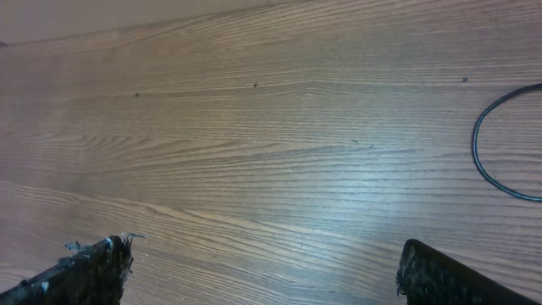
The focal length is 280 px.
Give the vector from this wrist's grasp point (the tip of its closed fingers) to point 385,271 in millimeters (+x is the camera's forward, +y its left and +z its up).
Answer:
(243, -145, -114)

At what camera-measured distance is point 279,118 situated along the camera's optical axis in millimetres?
435

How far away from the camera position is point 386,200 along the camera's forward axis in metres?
0.356

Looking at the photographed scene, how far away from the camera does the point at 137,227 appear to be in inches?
18.96

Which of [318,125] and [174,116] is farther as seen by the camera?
[174,116]

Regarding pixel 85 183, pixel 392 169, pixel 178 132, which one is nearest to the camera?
pixel 392 169

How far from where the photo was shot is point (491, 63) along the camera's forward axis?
0.350 meters

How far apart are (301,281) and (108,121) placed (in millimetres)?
488

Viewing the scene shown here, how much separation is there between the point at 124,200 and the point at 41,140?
0.310m

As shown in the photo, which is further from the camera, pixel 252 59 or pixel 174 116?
pixel 174 116

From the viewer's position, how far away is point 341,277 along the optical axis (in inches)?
13.92

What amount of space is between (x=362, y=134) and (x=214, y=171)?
237 millimetres

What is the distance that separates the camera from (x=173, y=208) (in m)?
0.465

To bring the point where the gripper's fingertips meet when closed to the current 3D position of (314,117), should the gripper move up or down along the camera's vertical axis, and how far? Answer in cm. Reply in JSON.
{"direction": "up", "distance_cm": 8.6}

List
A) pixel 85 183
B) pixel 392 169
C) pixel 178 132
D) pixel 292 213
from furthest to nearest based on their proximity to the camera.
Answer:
pixel 85 183
pixel 178 132
pixel 292 213
pixel 392 169

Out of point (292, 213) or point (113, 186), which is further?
point (113, 186)

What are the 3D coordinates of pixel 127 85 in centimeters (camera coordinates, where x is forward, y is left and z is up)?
(57.4, 29.7, 13.8)

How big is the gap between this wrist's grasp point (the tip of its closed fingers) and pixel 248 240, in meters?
0.329

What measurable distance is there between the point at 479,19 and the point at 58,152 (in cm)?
80.7

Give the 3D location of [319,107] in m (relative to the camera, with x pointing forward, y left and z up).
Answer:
(0.417, -0.077, 0.067)

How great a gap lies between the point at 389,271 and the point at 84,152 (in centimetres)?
60.3

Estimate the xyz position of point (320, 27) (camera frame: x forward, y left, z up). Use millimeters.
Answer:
(448, -85, 202)

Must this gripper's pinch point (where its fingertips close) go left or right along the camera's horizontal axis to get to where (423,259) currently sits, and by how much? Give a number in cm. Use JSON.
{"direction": "right", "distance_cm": 4.6}

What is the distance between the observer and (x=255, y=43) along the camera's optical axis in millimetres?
485

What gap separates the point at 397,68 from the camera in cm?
39.0

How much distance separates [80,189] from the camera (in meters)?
0.551

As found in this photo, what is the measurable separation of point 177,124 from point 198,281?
0.880 ft
